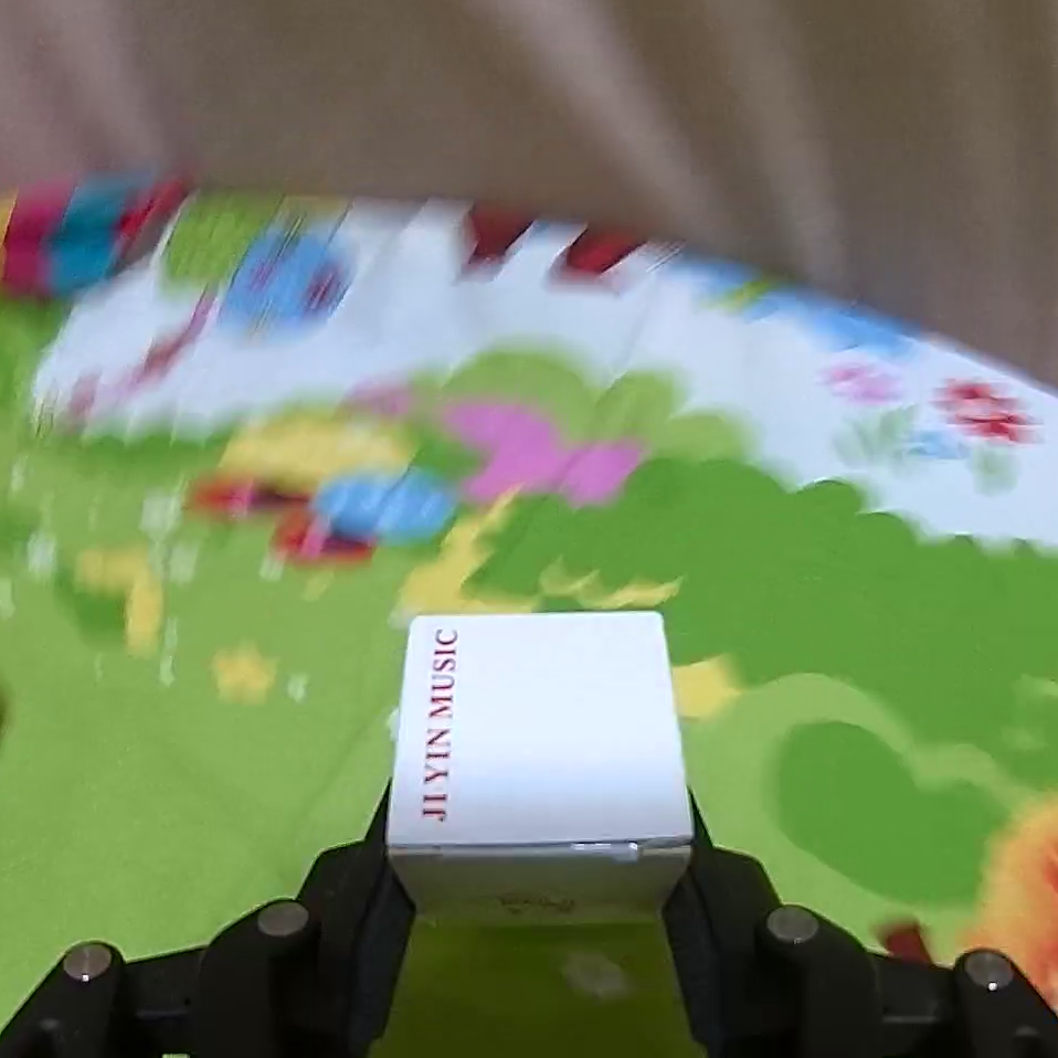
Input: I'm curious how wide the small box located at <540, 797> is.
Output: 3.9 centimetres
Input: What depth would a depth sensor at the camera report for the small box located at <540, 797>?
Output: 8.7 centimetres
